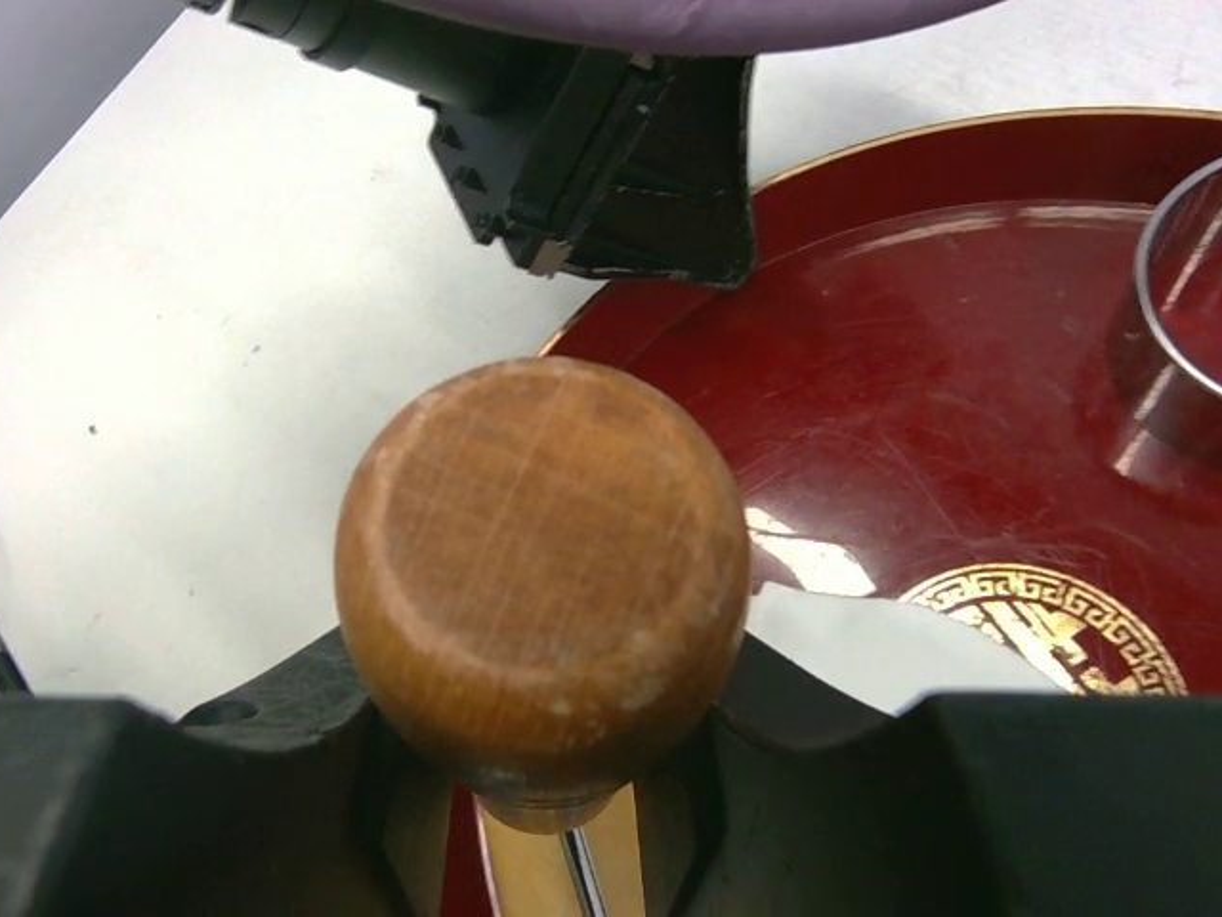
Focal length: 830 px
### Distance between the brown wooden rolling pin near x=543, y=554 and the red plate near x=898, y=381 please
They're about 18.7 cm apart.

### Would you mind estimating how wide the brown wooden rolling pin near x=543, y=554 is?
About 4.0 cm across.

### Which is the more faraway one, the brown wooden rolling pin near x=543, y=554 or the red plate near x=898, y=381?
The red plate is more distant.

